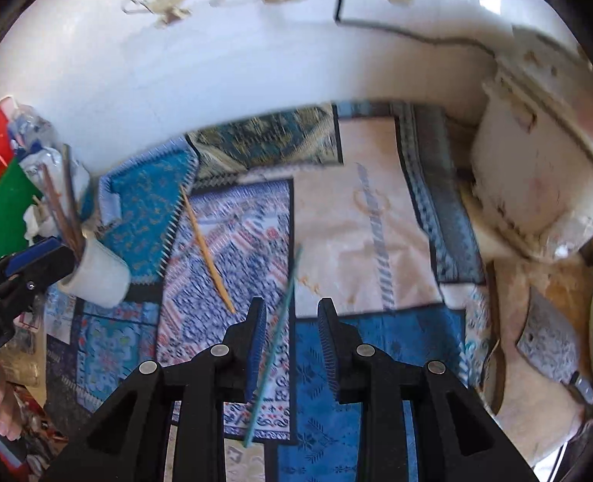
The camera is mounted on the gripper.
<question>Give the pixel coordinates of the slim teal chopstick. If it isn't there, say skip.</question>
<answer>(x=277, y=339)</answer>
